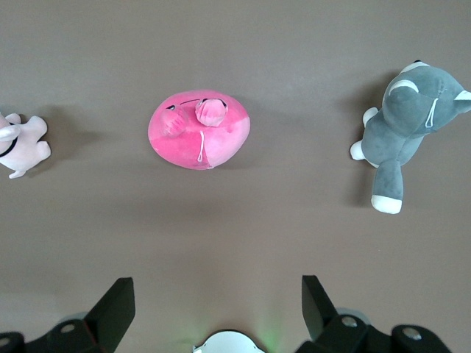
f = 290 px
Are my finger tips less than 0.5 m off from the pink plush toy located at (199, 128)? (yes/no) yes
